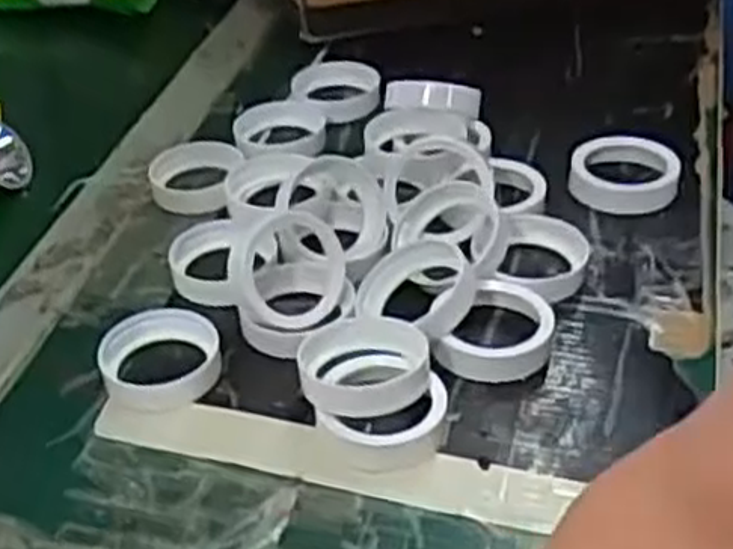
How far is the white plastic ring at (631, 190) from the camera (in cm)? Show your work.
Edges: (568, 176), (681, 175)
Actual span ≈ 5.9 cm
Span in pixels = √((681 − 568)² + (176 − 175)²) = 113 px
Focal length ≈ 1070 px
Depth = focal length × actual span / span in pixels = 1070 × 5.9 / 113 = 55.9 cm
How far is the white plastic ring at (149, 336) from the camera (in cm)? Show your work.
Edges: (96, 359), (222, 359)
Actual span ≈ 5.6 cm
Span in pixels = 222 − 96 = 126 px
Depth = focal length × actual span / span in pixels = 1070 × 5.6 / 126 = 47.6 cm
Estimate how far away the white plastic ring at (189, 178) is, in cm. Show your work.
Edges: (150, 162), (241, 162)
Actual span ≈ 5.1 cm
Span in pixels = 241 − 150 = 91 px
Depth = focal length × actual span / span in pixels = 1070 × 5.1 / 91 = 60.0 cm
